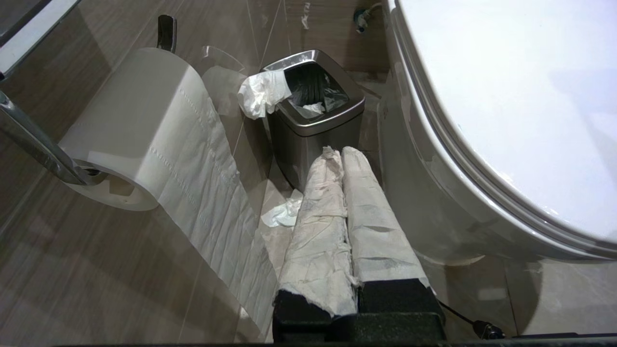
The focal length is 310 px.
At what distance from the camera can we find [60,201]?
0.234 metres

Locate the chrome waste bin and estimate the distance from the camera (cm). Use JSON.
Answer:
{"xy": [313, 125], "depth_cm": 61.3}

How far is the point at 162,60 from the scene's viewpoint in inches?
8.52

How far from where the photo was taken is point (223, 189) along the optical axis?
30.2 cm

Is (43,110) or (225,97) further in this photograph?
(225,97)

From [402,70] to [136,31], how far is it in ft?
1.325

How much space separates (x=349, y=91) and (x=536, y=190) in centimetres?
41.6

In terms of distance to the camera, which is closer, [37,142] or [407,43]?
[37,142]

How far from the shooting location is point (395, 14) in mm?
574

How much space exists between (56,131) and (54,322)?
0.478ft

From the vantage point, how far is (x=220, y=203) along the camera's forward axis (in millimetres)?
298

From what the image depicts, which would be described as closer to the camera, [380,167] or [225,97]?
[225,97]

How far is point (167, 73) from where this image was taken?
214 millimetres

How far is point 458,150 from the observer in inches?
15.78

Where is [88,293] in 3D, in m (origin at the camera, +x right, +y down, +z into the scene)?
(-0.193, 0.100, 0.268)

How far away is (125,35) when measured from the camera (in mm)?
285

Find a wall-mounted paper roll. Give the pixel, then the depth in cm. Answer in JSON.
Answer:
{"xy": [140, 125], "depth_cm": 19.2}

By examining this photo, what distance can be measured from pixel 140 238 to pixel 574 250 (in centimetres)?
47.5

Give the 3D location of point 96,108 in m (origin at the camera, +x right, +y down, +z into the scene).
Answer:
(-0.133, -0.044, 0.192)
